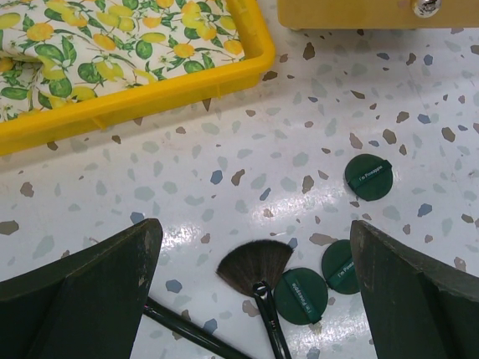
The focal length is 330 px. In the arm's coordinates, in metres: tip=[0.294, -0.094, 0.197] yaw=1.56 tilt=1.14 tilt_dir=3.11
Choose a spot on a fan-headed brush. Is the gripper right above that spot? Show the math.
Fan-headed brush: pixel (255, 266)
Going straight down, the gripper lands at: (254, 251)
Offset right in the picture ≈ 0.001 m
Offset up in the picture ≈ -0.015 m
Picture right, in the arm's axes = (cos(yaw), sin(yaw)) = (cos(1.56), sin(1.56)) = (0.011, 1.000)
Picture up, in the arm's axes = (-sin(yaw), cos(yaw)) = (-1.000, 0.011)
Move = offset right × picture right + offset up × picture up = 0.001 × (0.011, 1.000) + (-0.015) × (-1.000, 0.011) = (0.015, 0.001) m
Target = tip + move = (0.294, -0.094) + (0.015, 0.001) = (0.309, -0.093) m
Distance to move = √(0.015² + 0.001²) = 0.015 m
Lined up (within 0.02 m)? 0.015 < 0.02, so yes
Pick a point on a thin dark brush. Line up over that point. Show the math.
Thin dark brush: pixel (197, 337)
Going straight down, the gripper lands at: (254, 251)
Offset right in the picture ≈ -0.050 m
Offset up in the picture ≈ -0.076 m
Picture right, in the arm's axes = (cos(yaw), sin(yaw)) = (cos(1.56), sin(1.56)) = (0.011, 1.000)
Picture up, in the arm's axes = (-sin(yaw), cos(yaw)) = (-1.000, 0.011)
Move = offset right × picture right + offset up × picture up = -0.050 × (0.011, 1.000) + (-0.076) × (-1.000, 0.011) = (0.075, -0.051) m
Target = tip + move = (0.294, -0.094) + (0.075, -0.051) = (0.369, -0.145) m
Distance to move = √(0.075² + (-0.051)²) = 0.091 m
Already lined up (within 0.02 m)? 0.091 ≥ 0.02, so no
